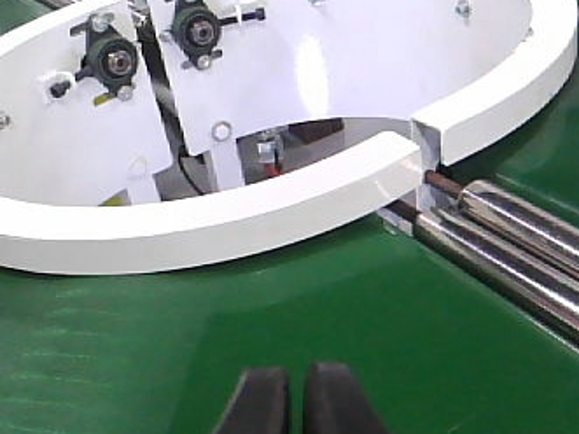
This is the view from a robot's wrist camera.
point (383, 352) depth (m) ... 0.499
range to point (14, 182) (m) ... 0.894
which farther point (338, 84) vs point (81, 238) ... point (338, 84)
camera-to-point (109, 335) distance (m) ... 0.554
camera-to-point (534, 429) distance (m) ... 0.435
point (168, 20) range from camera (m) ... 1.052
